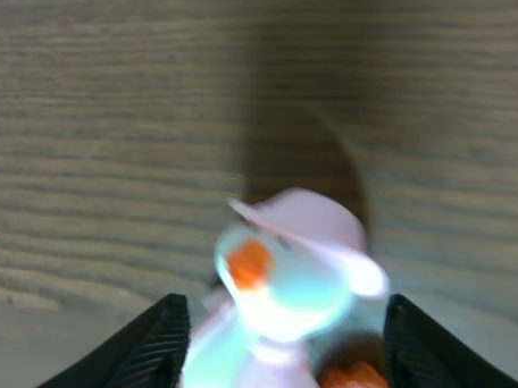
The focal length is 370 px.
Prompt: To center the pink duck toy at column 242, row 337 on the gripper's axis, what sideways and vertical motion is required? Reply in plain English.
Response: 15 millimeters to the left and 58 millimeters down in the gripper frame.

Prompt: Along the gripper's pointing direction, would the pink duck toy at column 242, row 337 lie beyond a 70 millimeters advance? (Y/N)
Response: N

